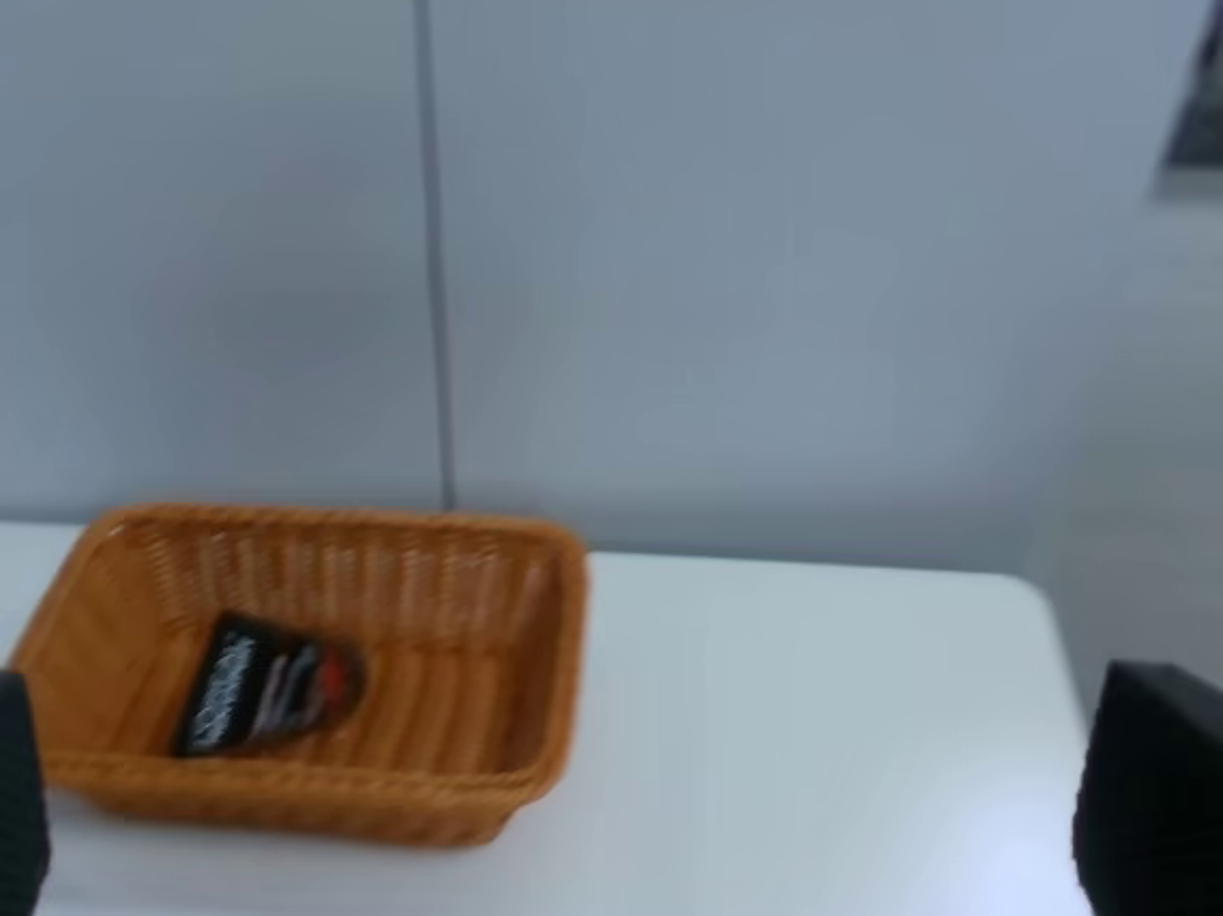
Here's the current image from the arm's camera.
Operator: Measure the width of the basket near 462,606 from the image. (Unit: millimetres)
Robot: Approximately 178 mm
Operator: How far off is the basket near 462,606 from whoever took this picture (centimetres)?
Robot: Approximately 76.8 cm
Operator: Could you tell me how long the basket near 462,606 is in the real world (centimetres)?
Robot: Approximately 29.4 cm
